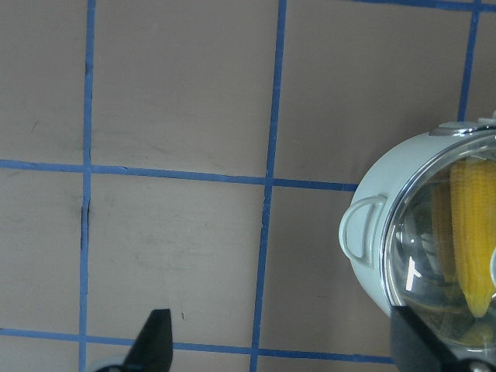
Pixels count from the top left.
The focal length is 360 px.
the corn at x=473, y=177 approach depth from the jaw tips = 224 mm
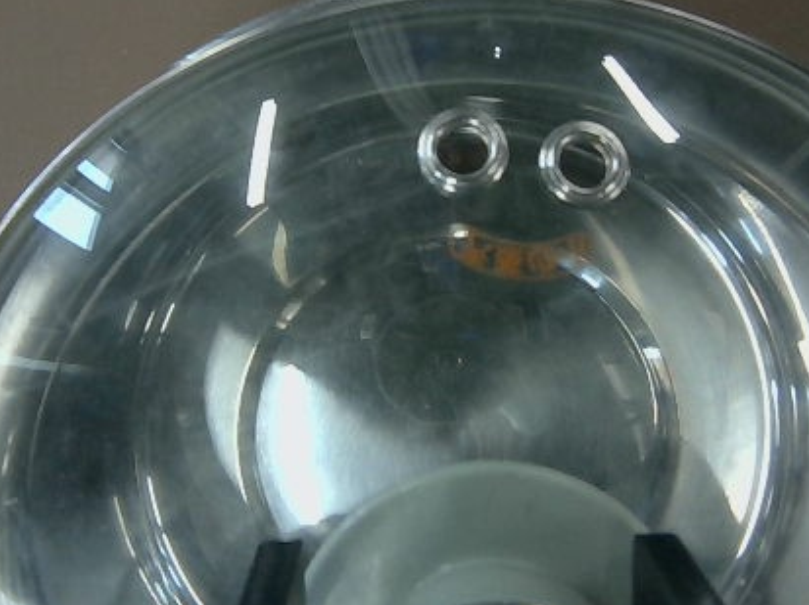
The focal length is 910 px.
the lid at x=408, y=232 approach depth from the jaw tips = 111 mm
